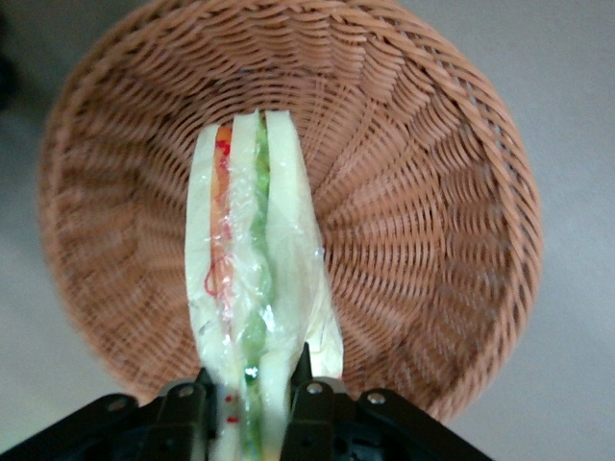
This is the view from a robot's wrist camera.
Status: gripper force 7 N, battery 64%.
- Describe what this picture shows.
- A black gripper holds a sandwich in clear wrapping over a round brown woven basket on a pale grey surface.
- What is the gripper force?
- 7 N
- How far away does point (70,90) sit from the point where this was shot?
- That's 199 mm.
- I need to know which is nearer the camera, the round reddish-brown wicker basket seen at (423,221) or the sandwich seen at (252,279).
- That's the sandwich.
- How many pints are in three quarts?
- Six pints
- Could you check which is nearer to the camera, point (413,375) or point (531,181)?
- Point (531,181).
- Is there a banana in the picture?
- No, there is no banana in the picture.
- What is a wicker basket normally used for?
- It is normally used for holding, storing or carrying things.
